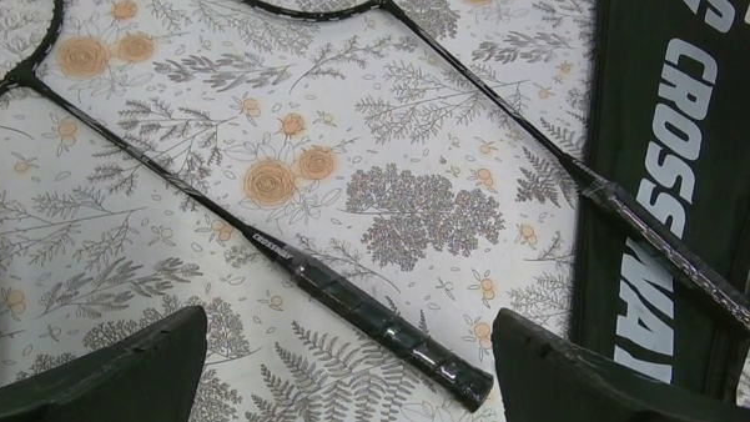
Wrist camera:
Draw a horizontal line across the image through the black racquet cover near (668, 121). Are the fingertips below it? Yes.
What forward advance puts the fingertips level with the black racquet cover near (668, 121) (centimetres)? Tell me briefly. It's 31 cm.
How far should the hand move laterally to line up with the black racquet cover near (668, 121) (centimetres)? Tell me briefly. That's 30 cm to the right.
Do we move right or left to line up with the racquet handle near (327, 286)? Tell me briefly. My answer: left.
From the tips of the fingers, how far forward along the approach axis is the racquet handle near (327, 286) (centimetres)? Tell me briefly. The racquet handle near (327, 286): 12 cm.
